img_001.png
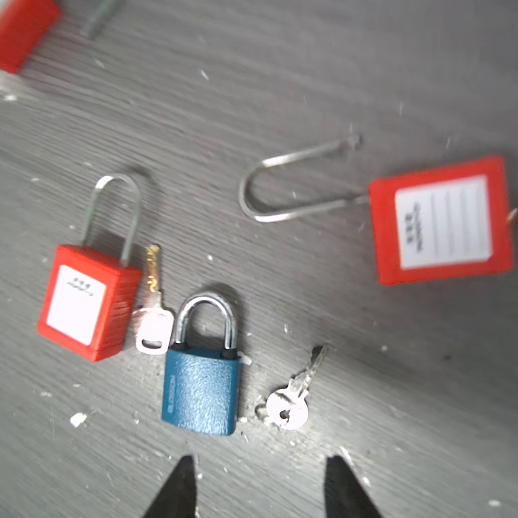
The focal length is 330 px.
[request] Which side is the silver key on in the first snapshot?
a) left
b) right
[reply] a) left
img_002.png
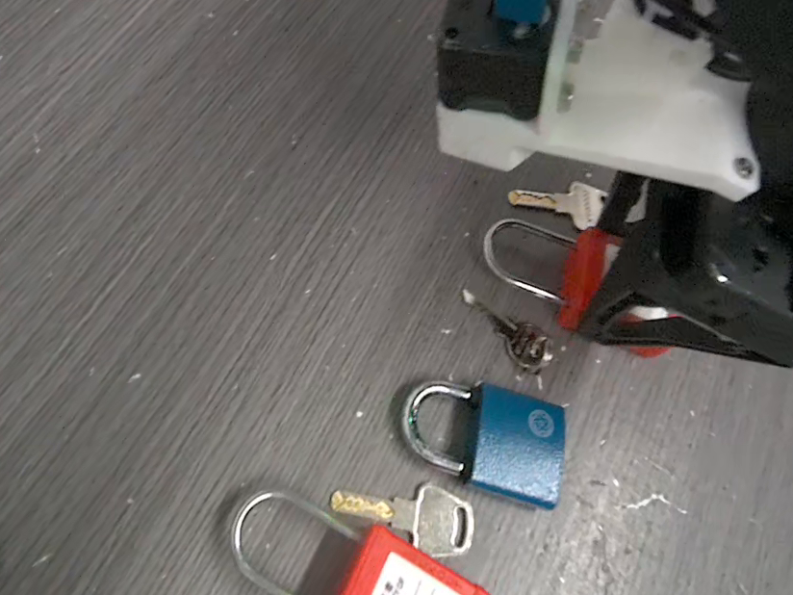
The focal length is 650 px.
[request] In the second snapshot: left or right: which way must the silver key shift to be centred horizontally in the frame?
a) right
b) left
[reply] b) left
